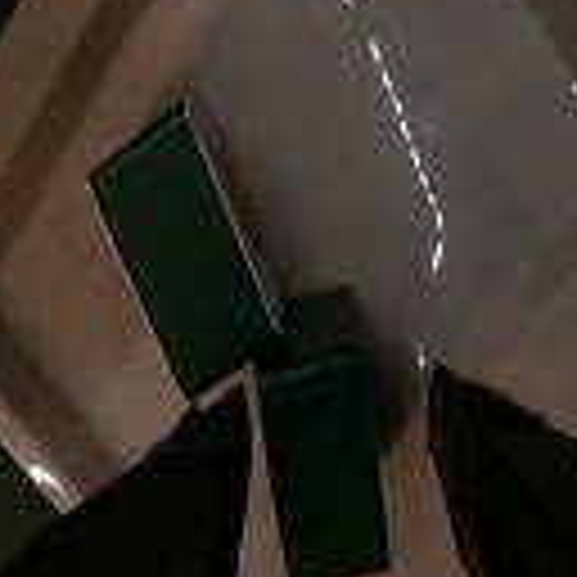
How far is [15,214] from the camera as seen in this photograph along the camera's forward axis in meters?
0.157

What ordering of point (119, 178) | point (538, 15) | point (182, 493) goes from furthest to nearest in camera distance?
point (538, 15) → point (119, 178) → point (182, 493)

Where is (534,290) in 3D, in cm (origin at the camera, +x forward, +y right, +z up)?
(16.7, 5.9, 0.0)

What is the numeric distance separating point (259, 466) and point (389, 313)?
4.2 centimetres

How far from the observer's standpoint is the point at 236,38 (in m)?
0.156

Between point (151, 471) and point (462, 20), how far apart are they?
3.96 inches

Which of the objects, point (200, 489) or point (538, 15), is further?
point (538, 15)

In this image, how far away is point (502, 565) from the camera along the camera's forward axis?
116 millimetres

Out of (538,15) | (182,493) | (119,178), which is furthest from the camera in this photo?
(538,15)

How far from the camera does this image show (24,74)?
148mm

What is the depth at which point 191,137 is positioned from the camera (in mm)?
122

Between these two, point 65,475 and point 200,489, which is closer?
point 200,489

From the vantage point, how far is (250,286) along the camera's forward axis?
0.126 m

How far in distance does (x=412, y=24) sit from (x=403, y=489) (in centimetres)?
8.3

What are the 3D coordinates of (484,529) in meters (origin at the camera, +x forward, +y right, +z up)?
(0.119, 0.034, -0.031)

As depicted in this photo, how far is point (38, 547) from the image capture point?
88 millimetres

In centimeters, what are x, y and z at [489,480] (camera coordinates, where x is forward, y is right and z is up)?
(10.9, 3.2, -2.3)

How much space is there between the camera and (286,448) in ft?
0.435

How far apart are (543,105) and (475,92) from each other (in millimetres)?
16

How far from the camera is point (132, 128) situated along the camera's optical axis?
158 millimetres

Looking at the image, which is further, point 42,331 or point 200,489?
point 42,331

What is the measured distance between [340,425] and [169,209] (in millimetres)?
43

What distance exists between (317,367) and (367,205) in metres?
0.042
